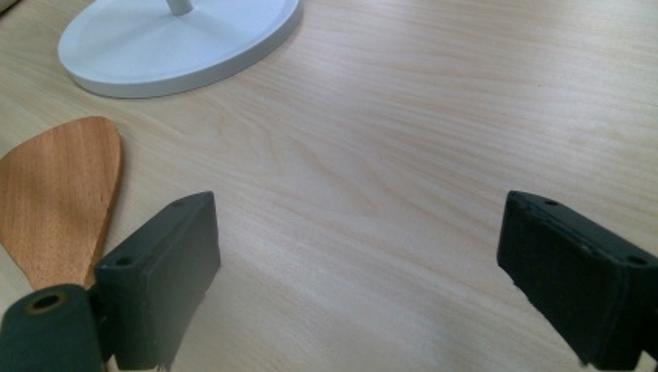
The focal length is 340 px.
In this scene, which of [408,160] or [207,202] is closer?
[207,202]

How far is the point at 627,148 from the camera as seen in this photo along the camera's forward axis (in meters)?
0.168

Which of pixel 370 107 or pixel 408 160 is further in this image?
pixel 370 107

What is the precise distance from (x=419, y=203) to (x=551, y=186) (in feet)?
0.207

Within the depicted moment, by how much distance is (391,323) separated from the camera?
0.431ft

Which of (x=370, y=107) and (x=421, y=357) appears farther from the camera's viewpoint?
(x=370, y=107)

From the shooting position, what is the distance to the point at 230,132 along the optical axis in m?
0.206

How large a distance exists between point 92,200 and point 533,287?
0.657 ft

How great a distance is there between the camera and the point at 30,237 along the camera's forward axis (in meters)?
0.169

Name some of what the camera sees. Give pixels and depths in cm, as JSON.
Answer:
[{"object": "spatula blade", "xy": [58, 186], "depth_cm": 18.6}]

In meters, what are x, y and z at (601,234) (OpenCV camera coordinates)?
(0.057, 0.010, 0.070)

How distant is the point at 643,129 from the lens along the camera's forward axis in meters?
0.174

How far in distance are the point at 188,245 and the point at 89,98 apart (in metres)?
0.233

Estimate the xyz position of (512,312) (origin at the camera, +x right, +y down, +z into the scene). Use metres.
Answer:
(0.071, 0.049, 0.129)

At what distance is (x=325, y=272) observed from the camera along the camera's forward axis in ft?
0.481

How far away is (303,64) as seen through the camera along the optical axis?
24.0 centimetres

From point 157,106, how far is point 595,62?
0.934 ft

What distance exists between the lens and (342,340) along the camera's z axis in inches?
5.10
